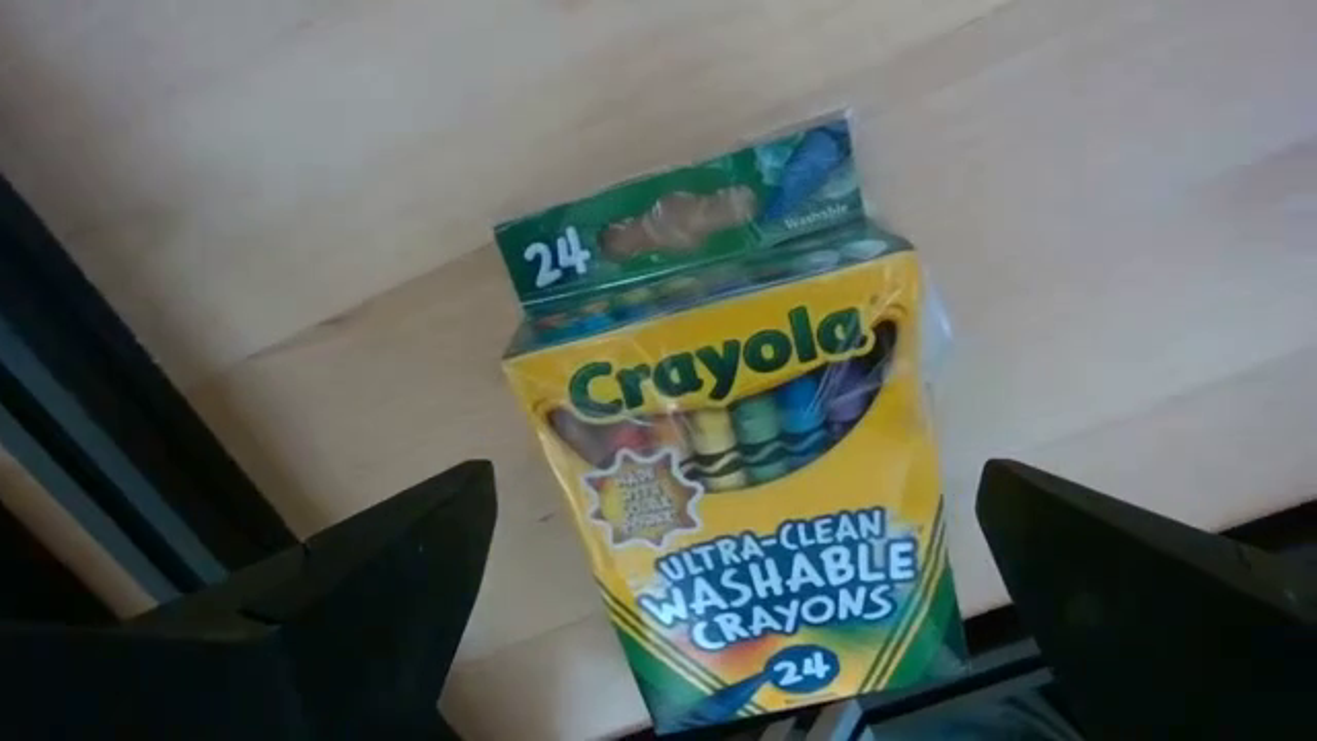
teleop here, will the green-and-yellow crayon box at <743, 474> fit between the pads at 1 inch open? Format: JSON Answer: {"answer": false}
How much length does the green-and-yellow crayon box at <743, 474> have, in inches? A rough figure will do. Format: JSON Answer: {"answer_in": 5}
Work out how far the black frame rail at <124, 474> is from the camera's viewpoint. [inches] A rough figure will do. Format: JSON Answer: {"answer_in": 6}
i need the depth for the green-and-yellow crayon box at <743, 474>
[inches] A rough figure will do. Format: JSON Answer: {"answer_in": 5}
